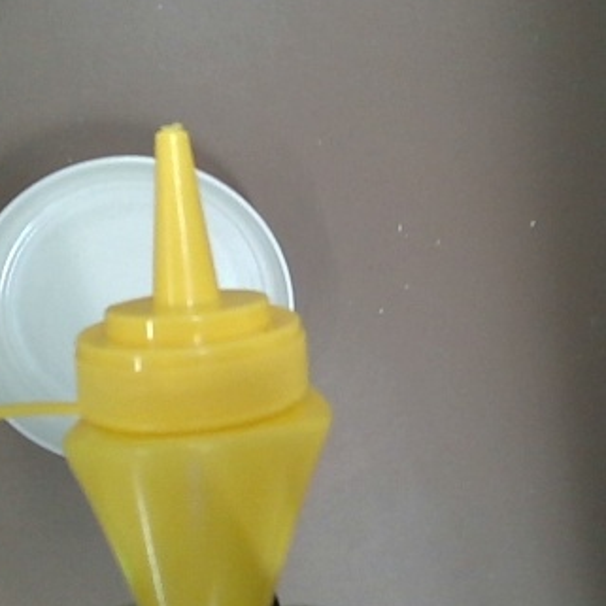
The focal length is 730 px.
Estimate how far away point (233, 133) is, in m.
0.44
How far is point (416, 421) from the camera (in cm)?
54.7
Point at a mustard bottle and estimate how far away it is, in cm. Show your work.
Position in the image: (191, 448)
Opposite edges: (81, 418), (308, 477)
Span in pixels = √((308 - 81)² + (477 - 418)²) = 235 px
Actual span ≈ 3.7 cm
Depth = focal length × actual span / span in pixels = 730 × 3.7 / 235 = 11.5 cm
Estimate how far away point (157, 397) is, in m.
0.11
